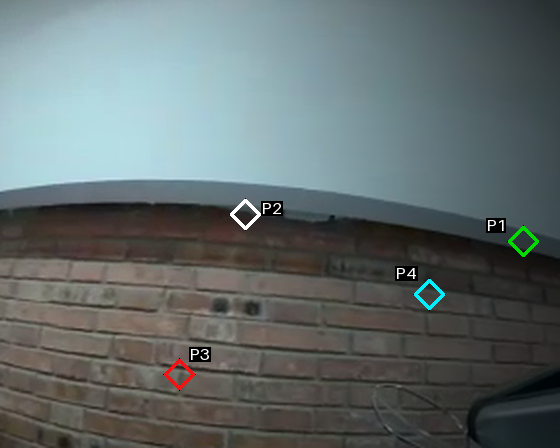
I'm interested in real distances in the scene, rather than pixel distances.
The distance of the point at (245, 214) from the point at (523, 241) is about 70.6 centimetres.
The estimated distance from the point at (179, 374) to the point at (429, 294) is 61.7 centimetres.
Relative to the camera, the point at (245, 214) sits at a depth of 78.9 centimetres.
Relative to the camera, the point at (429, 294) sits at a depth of 63.5 centimetres.
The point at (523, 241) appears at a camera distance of 58.4 centimetres.
